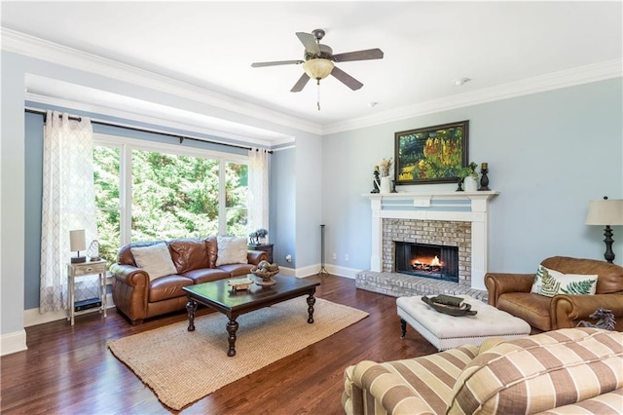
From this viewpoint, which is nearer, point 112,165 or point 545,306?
point 545,306

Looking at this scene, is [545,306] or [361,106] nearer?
[545,306]

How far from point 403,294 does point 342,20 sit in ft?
11.7

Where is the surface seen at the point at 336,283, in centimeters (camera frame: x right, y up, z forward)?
(43, -133, 512)

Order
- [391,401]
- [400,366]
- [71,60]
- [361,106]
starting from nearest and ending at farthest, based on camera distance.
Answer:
[391,401], [400,366], [71,60], [361,106]

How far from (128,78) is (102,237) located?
212 centimetres

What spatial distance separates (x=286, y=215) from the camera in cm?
579

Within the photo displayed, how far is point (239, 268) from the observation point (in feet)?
14.0

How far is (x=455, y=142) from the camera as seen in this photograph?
4.37 metres

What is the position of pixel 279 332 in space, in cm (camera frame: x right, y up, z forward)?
(-34, -133, 313)

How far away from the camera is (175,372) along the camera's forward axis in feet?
7.76

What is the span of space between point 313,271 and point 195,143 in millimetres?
3203

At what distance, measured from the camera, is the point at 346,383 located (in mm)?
1551

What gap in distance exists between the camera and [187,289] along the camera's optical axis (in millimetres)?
3146

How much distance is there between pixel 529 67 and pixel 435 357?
346 centimetres

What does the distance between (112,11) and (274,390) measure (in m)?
3.23

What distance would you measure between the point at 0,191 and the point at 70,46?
1.53 m

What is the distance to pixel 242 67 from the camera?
335cm

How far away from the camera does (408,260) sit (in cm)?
497

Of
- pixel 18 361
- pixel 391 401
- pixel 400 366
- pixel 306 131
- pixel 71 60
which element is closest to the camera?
pixel 391 401

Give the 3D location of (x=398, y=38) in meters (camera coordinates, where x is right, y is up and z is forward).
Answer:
(0.82, 1.58, 2.76)

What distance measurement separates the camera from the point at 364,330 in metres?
3.24
